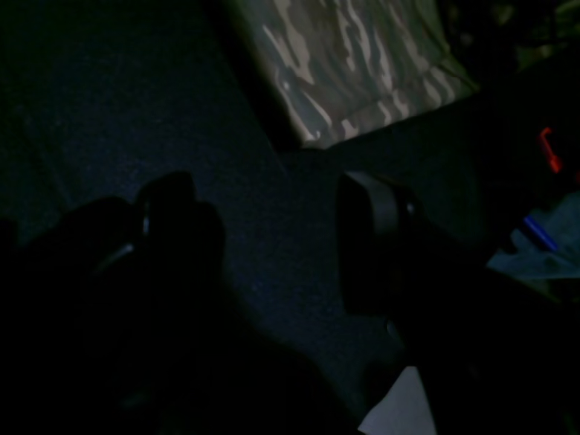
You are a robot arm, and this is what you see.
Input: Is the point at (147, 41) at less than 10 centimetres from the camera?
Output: No.
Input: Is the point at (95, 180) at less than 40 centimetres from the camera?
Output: Yes.
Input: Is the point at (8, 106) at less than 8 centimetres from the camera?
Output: No.
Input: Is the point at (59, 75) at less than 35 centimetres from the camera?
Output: Yes.
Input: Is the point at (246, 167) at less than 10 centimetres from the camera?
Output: No.
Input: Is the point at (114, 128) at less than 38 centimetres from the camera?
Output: Yes.
